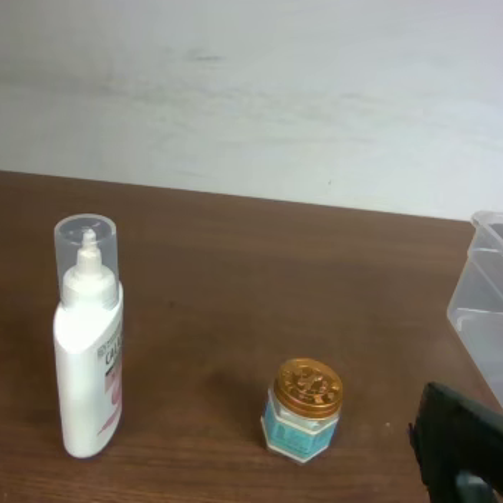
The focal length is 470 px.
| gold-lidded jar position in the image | (305, 407) |
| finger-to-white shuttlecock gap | Not in view |
